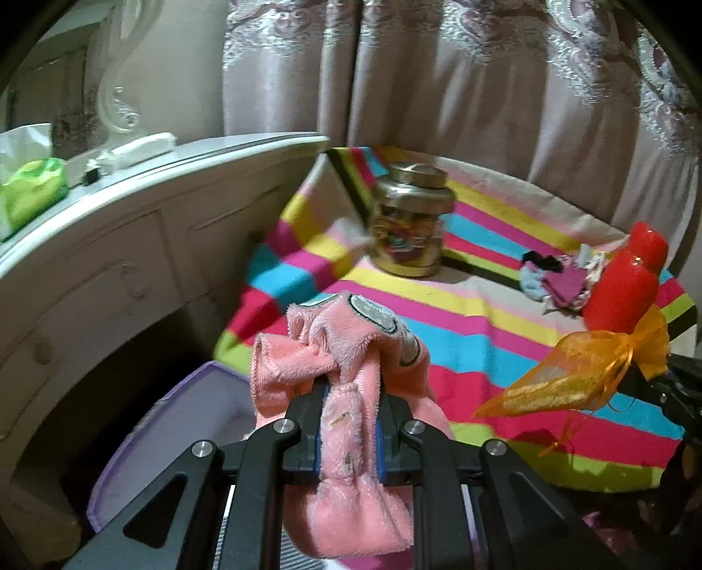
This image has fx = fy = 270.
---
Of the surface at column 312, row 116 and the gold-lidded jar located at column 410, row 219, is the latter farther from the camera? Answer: No
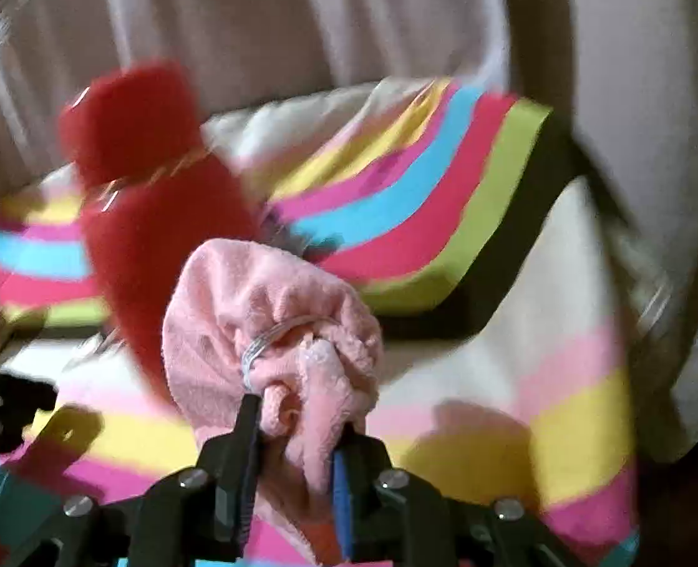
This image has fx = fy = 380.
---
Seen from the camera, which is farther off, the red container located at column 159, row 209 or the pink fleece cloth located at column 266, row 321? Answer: The farther one is the red container.
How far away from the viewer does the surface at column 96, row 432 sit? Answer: It's 9.8 inches away.
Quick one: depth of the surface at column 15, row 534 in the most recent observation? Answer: Approximately 5.9 inches.
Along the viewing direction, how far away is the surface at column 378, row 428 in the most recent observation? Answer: I'd estimate 9.1 inches.
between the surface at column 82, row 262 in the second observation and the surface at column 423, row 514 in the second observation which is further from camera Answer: It's the surface at column 82, row 262 in the second observation.
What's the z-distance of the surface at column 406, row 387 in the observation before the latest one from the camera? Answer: Approximately 5.2 inches.
